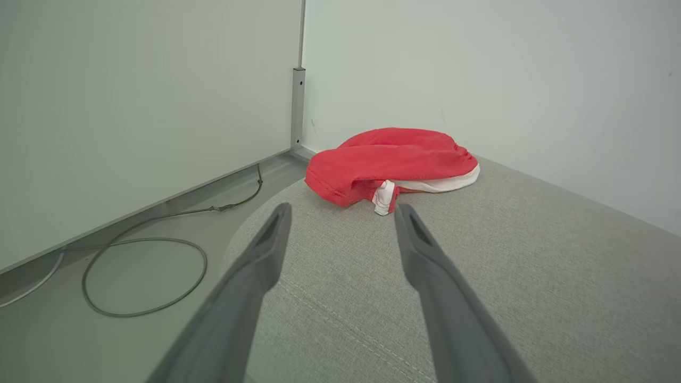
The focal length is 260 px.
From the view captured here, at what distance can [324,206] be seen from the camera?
1.112 ft

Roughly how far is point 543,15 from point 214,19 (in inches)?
28.15

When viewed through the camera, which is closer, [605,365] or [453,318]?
[453,318]

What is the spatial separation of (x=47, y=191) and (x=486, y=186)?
2.575 feet

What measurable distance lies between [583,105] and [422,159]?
18.19 inches

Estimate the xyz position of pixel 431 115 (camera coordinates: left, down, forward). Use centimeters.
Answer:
(-25.4, -19.2, 72.4)

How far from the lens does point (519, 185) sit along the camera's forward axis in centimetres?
41.3

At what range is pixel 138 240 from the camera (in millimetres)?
654

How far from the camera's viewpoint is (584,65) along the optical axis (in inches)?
20.04

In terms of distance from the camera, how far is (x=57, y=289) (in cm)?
51.9

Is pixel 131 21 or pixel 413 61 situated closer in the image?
pixel 131 21

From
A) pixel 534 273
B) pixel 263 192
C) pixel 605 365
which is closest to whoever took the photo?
pixel 605 365

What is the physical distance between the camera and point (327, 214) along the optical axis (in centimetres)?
32.9

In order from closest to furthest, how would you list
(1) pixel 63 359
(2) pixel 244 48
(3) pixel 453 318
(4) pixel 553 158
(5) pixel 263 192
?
1. (3) pixel 453 318
2. (1) pixel 63 359
3. (4) pixel 553 158
4. (2) pixel 244 48
5. (5) pixel 263 192

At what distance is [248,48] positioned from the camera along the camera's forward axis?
2.271 feet

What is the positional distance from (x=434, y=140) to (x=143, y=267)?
68.3cm

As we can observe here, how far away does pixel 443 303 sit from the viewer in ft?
0.215

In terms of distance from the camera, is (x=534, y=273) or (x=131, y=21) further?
(x=131, y=21)

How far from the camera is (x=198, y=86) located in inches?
24.72

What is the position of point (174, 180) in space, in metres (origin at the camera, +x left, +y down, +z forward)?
(0.429, -0.009, 0.672)

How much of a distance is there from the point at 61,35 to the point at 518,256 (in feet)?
2.434

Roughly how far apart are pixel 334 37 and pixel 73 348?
3.100ft

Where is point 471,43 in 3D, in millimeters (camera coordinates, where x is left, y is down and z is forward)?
(-312, -334, 609)
